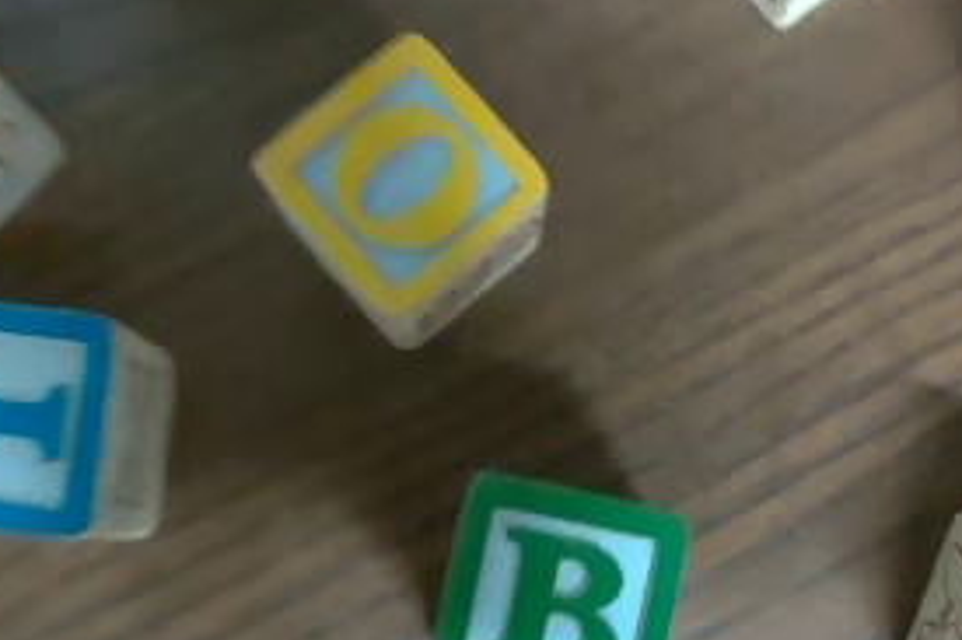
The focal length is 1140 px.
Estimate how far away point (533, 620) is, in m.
0.152
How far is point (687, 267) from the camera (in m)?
0.187
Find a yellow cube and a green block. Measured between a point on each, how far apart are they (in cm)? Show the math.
Yellow cube: at (404, 176), depth ≈ 15.5 cm
Green block: at (564, 575), depth ≈ 15.2 cm
Difference in the image plane ≈ 5.8 cm
Depth difference = 15.5 - 15.2 = 0.3 cm
Straight-line distance = √(difference in the image plane² + depth difference²) = √(5.8² + 0.3²) = 5.8 cm
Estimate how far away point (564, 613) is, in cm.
15.2
